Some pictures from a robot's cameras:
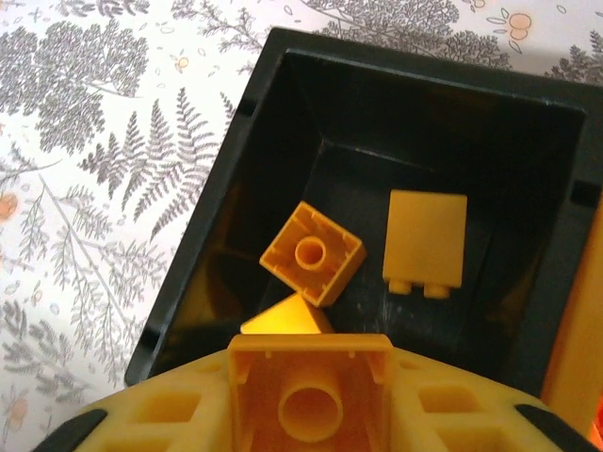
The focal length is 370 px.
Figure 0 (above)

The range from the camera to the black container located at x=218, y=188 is 13.1 cm.
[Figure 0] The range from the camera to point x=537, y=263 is 10.6 cm.
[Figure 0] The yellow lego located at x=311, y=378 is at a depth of 6.8 cm.
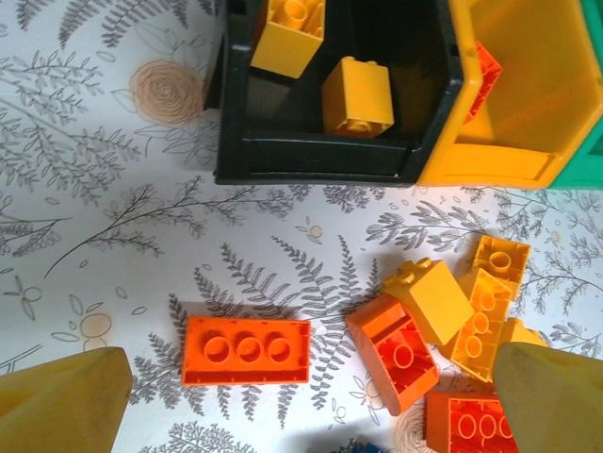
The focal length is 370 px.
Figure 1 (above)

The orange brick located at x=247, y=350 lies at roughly 18.4 cm from the camera.
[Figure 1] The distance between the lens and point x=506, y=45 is 28.5 cm.
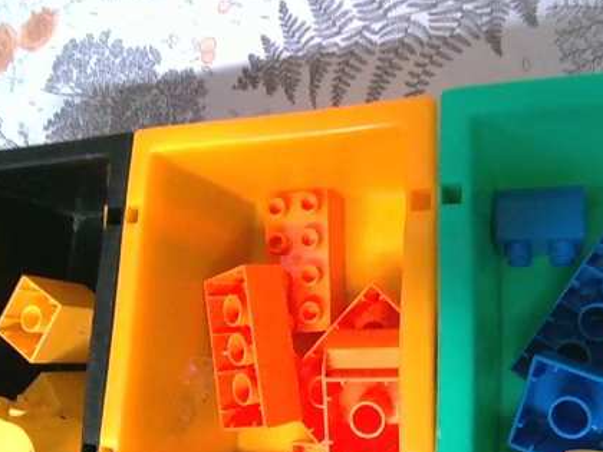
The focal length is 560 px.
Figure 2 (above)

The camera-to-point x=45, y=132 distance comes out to 37.4 cm.
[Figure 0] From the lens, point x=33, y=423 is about 21.7 cm away.
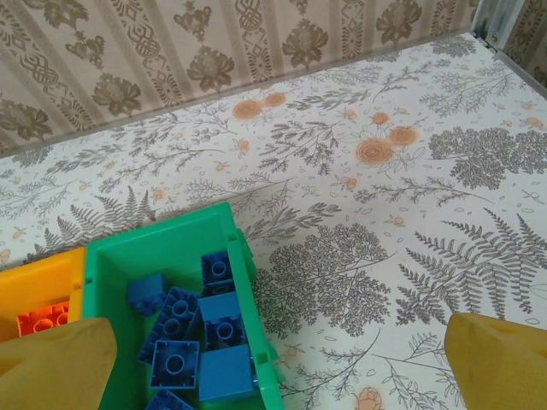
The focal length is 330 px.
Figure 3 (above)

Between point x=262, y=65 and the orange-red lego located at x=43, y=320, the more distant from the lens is point x=262, y=65.
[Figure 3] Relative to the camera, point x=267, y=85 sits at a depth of 47.9 cm.
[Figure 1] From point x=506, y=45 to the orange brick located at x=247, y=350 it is 29.5 cm.
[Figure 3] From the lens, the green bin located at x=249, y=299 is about 22.3 cm away.
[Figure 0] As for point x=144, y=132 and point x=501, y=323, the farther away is point x=144, y=132.
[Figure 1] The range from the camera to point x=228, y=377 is 17.7 cm.
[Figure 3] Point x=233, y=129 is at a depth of 43.7 cm.
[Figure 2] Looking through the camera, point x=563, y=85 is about 15.9 cm away.
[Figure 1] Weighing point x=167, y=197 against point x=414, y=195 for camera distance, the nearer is point x=167, y=197.
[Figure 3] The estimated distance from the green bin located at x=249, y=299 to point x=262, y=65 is 38.3 cm.
